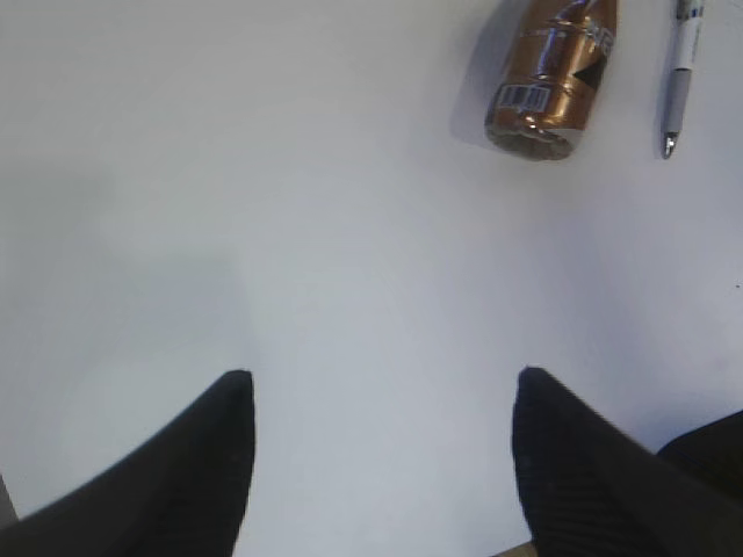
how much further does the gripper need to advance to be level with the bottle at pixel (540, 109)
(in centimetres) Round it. About 23 centimetres.
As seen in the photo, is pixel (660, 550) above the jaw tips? No.
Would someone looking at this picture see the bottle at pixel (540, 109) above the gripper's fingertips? Yes.
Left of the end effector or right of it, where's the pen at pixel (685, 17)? Right.
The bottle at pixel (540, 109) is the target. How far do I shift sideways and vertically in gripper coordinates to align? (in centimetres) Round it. Right by 9 centimetres, up by 4 centimetres.
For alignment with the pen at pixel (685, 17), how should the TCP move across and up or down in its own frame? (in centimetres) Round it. Right by 19 centimetres, up by 8 centimetres.
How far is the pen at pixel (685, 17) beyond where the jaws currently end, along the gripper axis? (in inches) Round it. About 11 inches.
